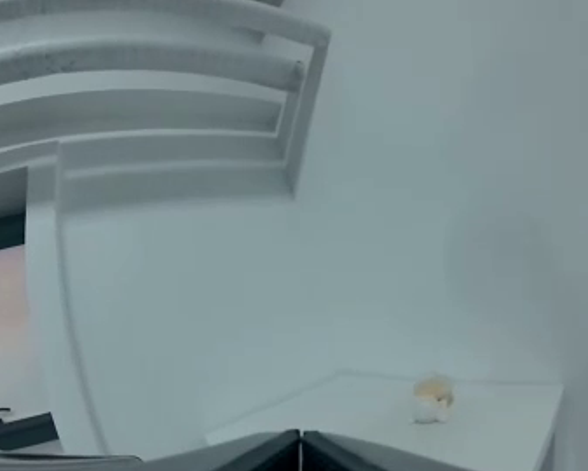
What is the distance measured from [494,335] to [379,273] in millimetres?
390

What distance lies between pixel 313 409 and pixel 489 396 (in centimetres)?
49.0

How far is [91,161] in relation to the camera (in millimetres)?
876

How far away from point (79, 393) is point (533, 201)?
49.08 inches

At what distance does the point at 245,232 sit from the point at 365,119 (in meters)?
0.599

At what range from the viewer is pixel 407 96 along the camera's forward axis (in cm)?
69.4

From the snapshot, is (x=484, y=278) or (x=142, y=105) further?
(x=142, y=105)

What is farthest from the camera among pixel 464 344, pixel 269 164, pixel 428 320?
pixel 269 164

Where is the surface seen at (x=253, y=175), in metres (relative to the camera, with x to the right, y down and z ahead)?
(-0.177, -0.270, 1.191)

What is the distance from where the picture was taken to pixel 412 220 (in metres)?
0.707

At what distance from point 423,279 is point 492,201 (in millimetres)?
275

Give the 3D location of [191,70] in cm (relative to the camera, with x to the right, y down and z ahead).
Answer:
(-38.0, -63.4, 93.0)

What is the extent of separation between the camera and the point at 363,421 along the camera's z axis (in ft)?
1.702

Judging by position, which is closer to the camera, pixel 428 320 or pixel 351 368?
pixel 428 320

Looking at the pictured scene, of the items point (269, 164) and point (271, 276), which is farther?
point (269, 164)

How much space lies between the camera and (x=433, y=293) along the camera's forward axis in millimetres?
647

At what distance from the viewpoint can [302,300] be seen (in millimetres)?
1054

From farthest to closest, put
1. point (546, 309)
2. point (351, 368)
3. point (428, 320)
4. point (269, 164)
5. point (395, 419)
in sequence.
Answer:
point (269, 164)
point (351, 368)
point (428, 320)
point (395, 419)
point (546, 309)

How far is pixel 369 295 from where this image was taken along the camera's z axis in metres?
0.853

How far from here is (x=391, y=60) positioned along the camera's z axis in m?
0.724

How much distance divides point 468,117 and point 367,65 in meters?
0.406

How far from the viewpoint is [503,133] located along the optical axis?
487 mm

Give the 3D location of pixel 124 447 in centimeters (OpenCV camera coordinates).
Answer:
(-53.7, 61.4, 55.7)
